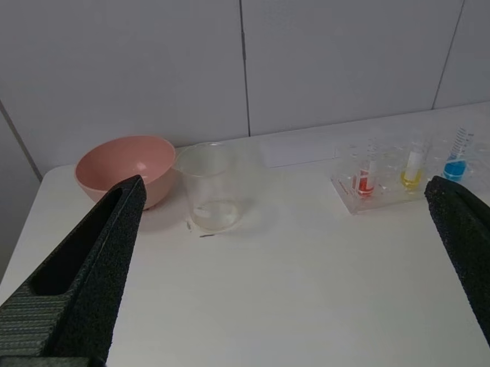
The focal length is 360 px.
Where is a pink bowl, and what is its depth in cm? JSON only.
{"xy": [134, 156], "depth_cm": 59.3}
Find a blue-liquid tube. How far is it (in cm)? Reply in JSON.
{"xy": [454, 168], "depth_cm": 52.3}
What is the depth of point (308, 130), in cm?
68.1
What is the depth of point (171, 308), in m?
0.423
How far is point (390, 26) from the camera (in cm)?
62.7
